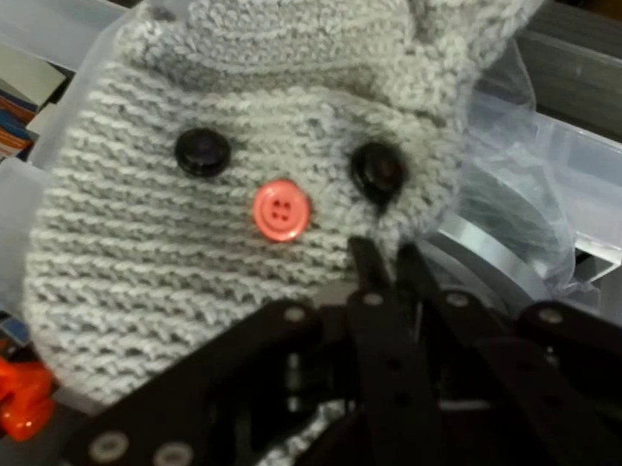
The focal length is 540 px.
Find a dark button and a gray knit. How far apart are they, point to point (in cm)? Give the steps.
Dark button: pixel (204, 150), depth: about 16.8 cm
Gray knit: pixel (326, 57), depth: about 17.4 cm
Offset across the image: about 4.9 cm
Depth offset = 17.4 - 16.8 = 0.6 cm
Straight-line distance = sqrt(offset across the image^2 + depth offset^2) = sqrt(4.9^2 + 0.6^2) = 4.9 cm
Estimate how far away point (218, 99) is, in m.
0.177
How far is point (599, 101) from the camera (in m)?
0.231
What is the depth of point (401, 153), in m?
0.156
